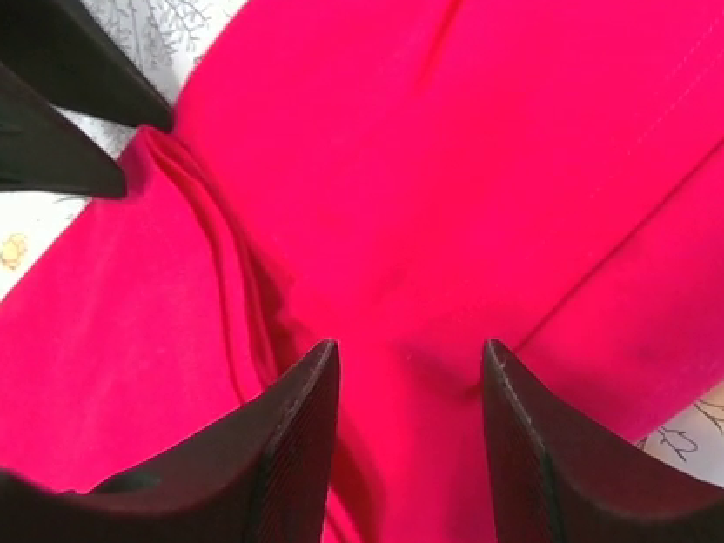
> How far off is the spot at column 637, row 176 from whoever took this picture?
That's 0.161 meters.
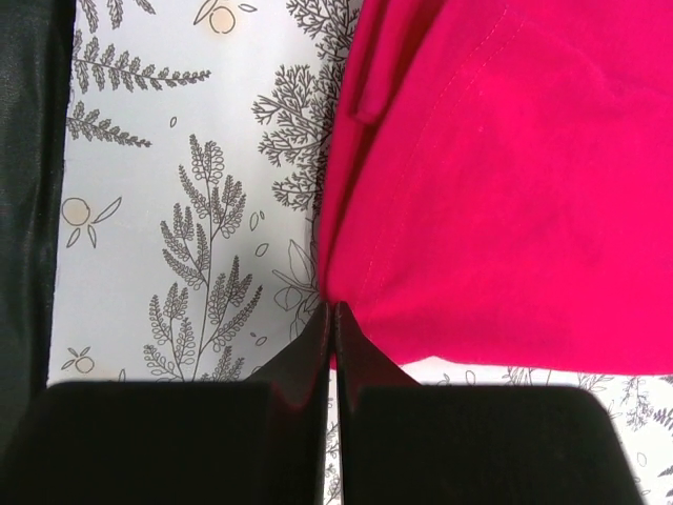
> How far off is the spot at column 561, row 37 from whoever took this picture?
That's 0.143 meters.
